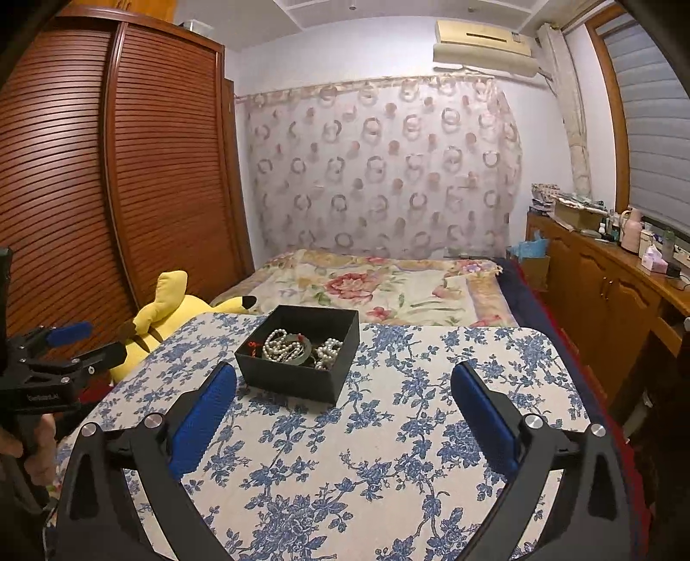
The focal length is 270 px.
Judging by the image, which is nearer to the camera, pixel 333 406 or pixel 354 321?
pixel 333 406

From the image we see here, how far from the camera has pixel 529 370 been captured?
288 mm

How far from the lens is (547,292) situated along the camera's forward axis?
1492mm

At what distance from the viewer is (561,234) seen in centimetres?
129.0

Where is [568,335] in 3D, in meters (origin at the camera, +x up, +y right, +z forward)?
(-0.272, 1.394, 1.190)

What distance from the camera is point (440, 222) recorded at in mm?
2031

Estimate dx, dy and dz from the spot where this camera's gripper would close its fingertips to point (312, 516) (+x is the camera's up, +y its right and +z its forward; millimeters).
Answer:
(-160, -28, 40)

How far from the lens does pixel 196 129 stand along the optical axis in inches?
37.90

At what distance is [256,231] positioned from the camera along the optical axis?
238.8 centimetres

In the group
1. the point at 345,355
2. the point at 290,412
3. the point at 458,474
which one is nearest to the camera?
the point at 458,474

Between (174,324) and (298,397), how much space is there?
567 millimetres

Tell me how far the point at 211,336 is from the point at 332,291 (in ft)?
2.652

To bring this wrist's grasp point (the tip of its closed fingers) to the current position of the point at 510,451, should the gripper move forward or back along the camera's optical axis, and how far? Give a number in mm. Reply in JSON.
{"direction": "back", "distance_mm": 74}

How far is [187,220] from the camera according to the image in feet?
3.356

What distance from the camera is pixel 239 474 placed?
207 millimetres

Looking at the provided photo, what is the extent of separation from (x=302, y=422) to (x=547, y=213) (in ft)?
7.075

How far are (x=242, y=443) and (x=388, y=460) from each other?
158mm

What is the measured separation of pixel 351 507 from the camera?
17.7 cm

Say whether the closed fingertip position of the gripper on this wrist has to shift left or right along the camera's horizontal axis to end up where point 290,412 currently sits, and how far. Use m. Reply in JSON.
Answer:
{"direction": "left", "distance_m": 0.063}

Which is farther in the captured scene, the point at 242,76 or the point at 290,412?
the point at 242,76

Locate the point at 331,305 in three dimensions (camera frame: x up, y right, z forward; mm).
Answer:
(-58, -50, 1099)

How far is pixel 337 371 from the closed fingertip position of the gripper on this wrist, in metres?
0.173

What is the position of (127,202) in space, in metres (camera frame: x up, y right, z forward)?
(0.320, -0.781, 0.682)

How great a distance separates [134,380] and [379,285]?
1.085 metres

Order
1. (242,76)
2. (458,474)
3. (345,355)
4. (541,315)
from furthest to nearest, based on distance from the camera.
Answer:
1. (242,76)
2. (541,315)
3. (345,355)
4. (458,474)

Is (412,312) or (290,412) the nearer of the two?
(290,412)

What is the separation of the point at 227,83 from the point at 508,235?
2.792 meters
